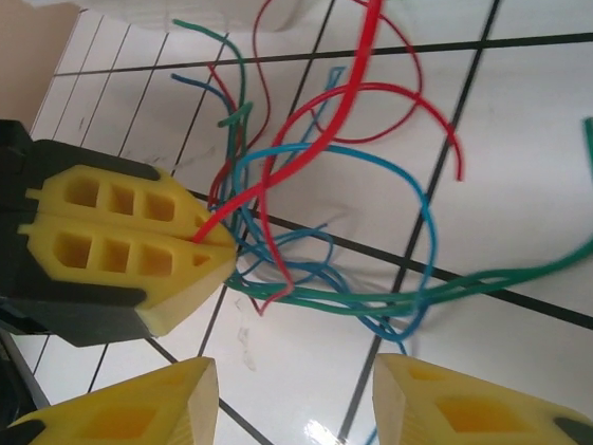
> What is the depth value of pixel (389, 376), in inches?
3.1 inches or so.
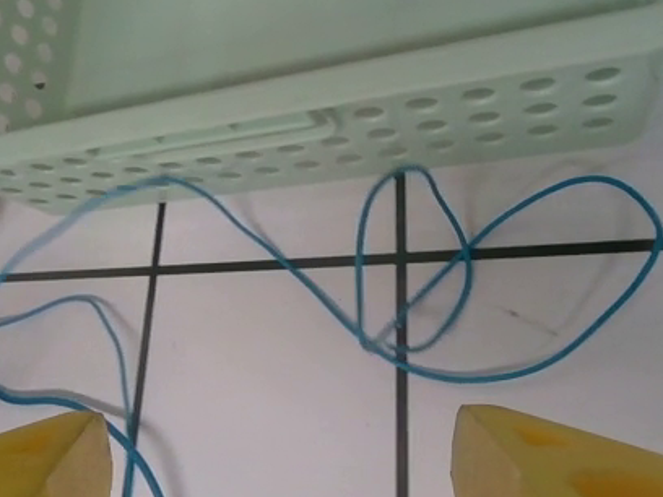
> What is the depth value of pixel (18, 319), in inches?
10.6 inches or so.
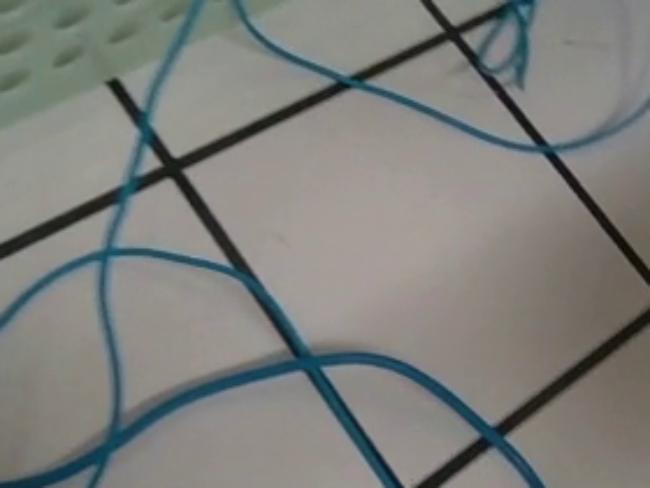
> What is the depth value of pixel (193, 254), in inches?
8.8 inches or so.
